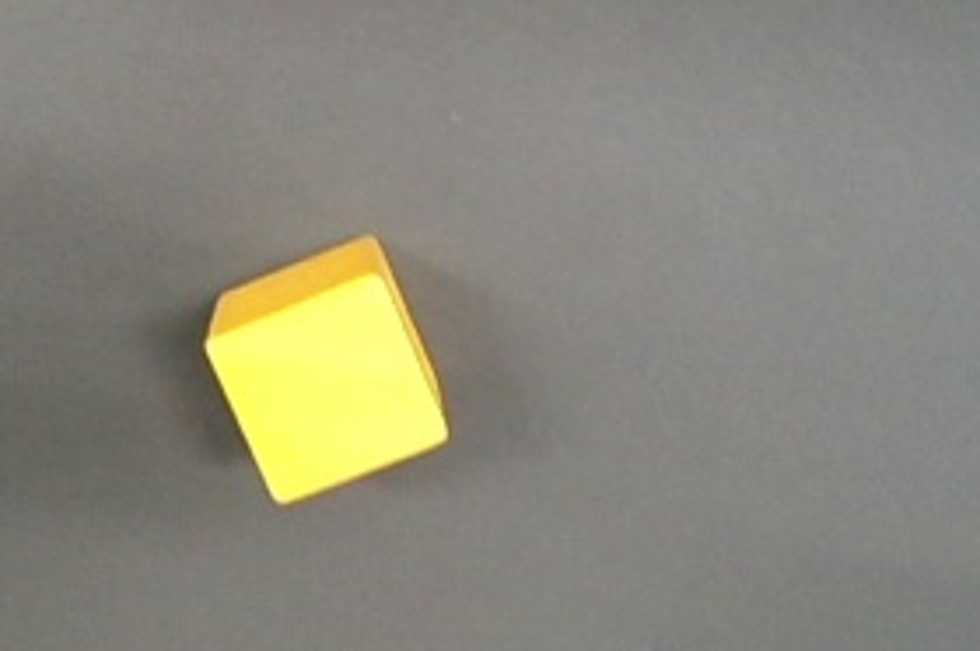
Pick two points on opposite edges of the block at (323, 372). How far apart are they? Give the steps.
True size ≈ 5.2 cm
Endpoints: (233, 412), (416, 333)
Size in the image = √((416 − 233)² + (412 − 333)²) = 199 px
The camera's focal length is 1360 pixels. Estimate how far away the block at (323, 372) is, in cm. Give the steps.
Distance from the camera = focal length × true size ÷ size in the image = 1360 × 5.2 ÷ 199 = 35.5 cm
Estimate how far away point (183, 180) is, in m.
0.396
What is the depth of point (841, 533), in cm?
41.2
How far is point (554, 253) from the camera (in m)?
0.397
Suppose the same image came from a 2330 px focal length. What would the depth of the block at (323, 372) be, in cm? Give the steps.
Distance from the camera = focal length × true size ÷ size in the image = 2330 × 5.2 ÷ 199 = 60.9 cm
